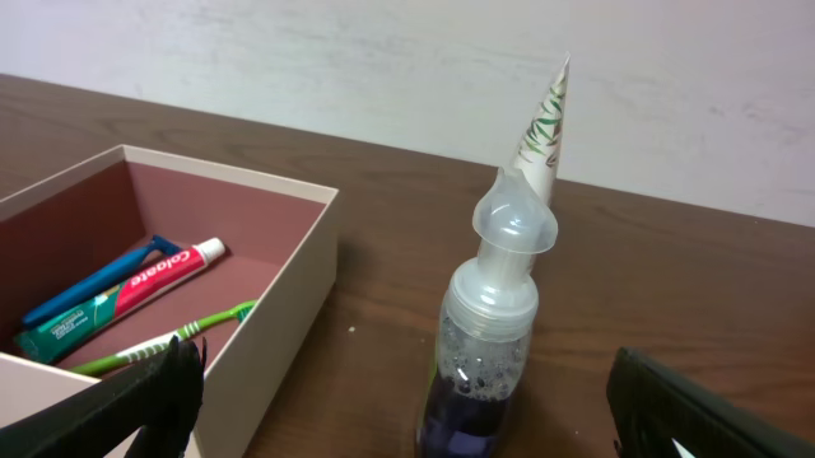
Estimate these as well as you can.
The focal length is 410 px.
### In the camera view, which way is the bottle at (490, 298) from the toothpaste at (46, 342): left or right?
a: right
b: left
a

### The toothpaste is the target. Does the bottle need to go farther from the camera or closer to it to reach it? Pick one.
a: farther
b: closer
a

